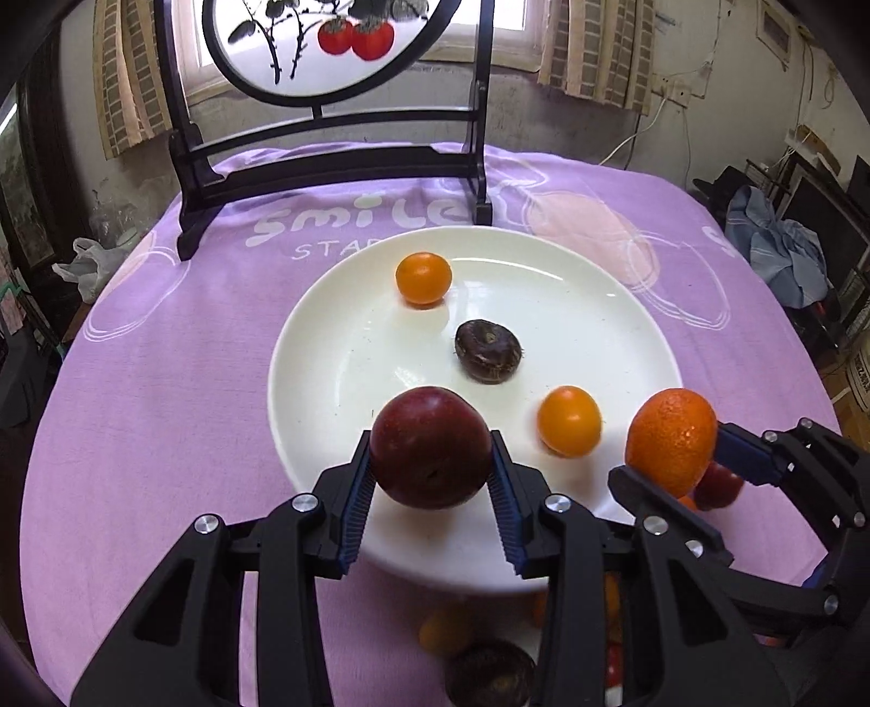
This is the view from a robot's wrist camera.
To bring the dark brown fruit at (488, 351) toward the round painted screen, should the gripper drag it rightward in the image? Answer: no
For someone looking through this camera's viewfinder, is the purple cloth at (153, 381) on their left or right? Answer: left
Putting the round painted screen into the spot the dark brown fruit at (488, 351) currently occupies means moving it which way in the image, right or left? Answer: right
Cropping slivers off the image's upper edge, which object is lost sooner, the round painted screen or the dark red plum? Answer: the round painted screen
